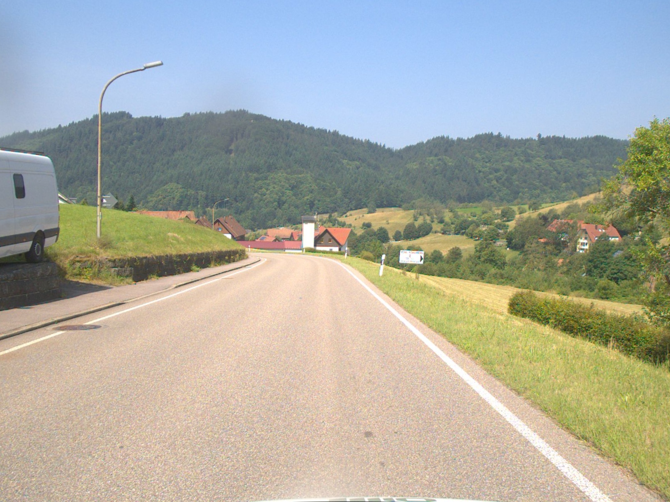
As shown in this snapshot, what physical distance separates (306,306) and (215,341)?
6.06 m

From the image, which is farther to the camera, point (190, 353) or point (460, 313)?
point (460, 313)

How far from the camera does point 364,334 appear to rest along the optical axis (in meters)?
11.5

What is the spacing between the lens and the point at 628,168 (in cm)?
1932

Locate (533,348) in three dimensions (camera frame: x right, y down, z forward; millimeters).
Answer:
(2669, 1252, 9072)

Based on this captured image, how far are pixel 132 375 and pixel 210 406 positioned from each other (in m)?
2.05

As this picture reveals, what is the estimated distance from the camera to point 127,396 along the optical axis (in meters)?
6.81

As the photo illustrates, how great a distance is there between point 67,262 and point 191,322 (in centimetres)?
1036

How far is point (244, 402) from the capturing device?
264 inches

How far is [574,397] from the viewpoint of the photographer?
21.0 feet

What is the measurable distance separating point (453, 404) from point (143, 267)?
20.4m

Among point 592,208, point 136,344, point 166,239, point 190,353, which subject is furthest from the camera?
point 166,239

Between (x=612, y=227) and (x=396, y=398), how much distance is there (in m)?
15.2

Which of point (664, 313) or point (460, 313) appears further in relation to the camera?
point (664, 313)

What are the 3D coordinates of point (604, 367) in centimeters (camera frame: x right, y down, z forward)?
(313, 129, 782)

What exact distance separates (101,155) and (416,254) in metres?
20.7

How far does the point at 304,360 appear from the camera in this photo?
351 inches

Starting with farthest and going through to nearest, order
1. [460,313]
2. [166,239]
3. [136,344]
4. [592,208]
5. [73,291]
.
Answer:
1. [166,239]
2. [592,208]
3. [73,291]
4. [460,313]
5. [136,344]

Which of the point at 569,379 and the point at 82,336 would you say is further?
the point at 82,336

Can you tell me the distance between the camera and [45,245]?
17496mm

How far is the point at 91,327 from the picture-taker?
12278mm

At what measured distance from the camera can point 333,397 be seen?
6780mm

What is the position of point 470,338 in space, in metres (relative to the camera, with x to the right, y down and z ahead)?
(2.12, 1.30, 10.52)
